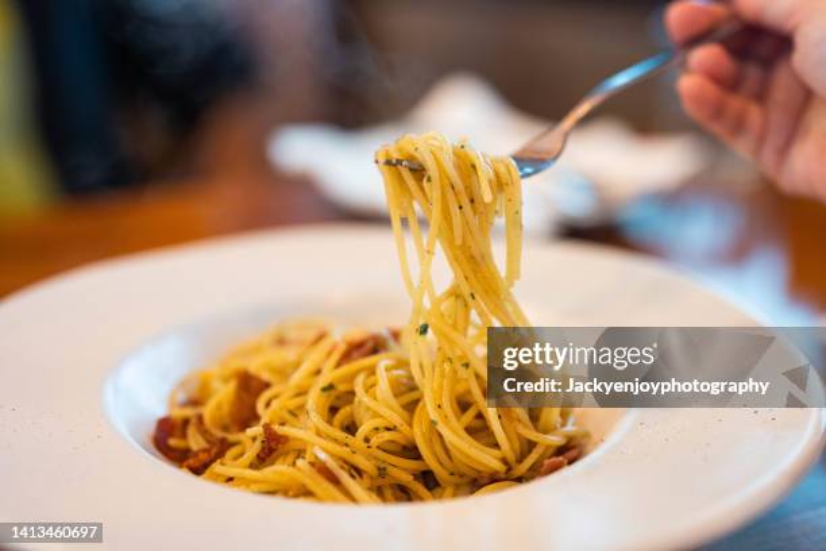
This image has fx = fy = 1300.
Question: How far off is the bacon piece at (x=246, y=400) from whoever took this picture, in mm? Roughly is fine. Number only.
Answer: 478

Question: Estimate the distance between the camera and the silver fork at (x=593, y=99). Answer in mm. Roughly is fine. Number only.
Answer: 501

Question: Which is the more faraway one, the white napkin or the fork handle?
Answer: white napkin

